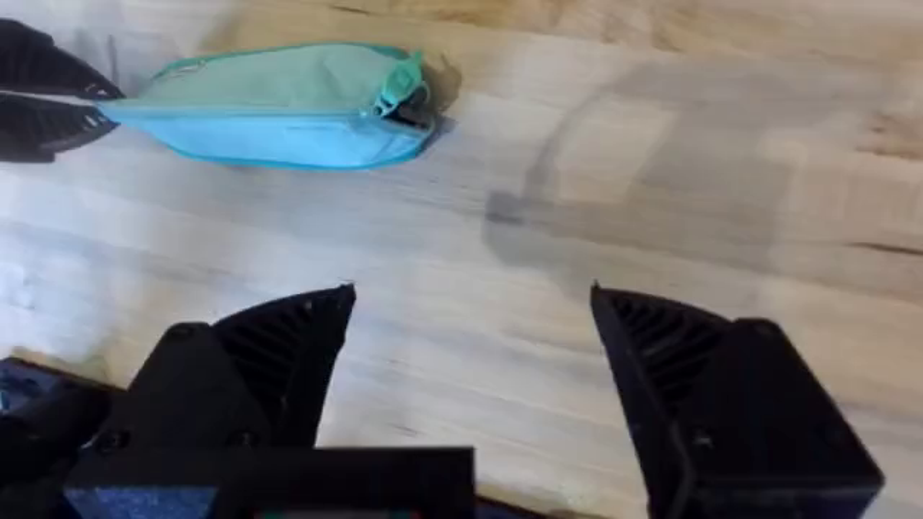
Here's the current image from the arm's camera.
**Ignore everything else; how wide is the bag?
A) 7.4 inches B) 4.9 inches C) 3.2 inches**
C)

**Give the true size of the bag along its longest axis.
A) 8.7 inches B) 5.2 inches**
A)

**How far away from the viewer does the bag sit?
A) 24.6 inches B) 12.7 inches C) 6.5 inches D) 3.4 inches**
B)

